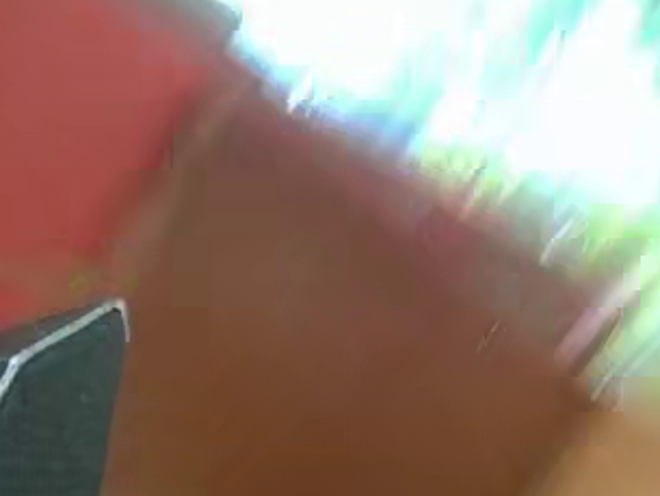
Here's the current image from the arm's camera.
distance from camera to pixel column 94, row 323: 10 cm.
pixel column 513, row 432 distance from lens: 79 cm.
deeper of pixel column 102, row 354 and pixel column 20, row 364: Pixel column 102, row 354.
